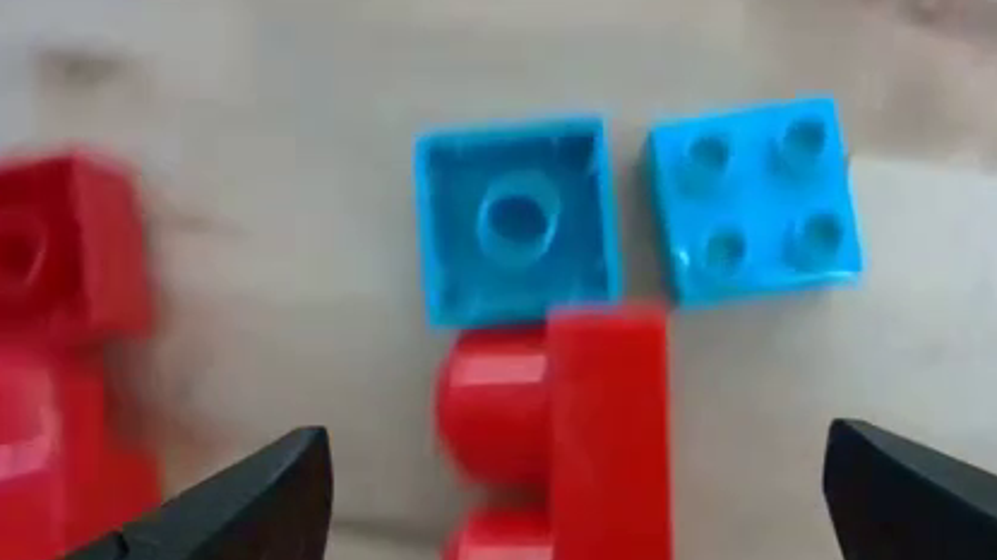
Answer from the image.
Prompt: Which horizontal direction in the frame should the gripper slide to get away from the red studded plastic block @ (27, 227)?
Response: Right.

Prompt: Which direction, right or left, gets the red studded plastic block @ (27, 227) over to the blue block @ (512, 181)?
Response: Right.

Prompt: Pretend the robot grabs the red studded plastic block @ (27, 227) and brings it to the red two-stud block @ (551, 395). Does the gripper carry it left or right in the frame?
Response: Right.

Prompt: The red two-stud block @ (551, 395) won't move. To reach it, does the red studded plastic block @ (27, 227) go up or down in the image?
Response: Down.

